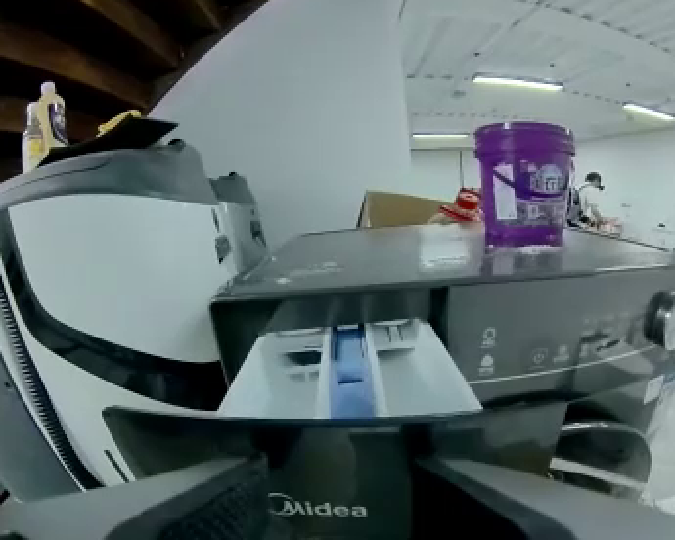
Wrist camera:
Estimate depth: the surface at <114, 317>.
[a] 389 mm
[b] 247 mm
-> a
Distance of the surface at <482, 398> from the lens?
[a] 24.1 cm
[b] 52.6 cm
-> a
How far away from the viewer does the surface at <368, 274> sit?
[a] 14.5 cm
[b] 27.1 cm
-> b
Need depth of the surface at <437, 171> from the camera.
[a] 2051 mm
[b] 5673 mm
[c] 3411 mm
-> b
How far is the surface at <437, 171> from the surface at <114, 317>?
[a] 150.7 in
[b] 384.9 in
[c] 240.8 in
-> c
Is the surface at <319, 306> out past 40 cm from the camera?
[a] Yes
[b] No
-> b
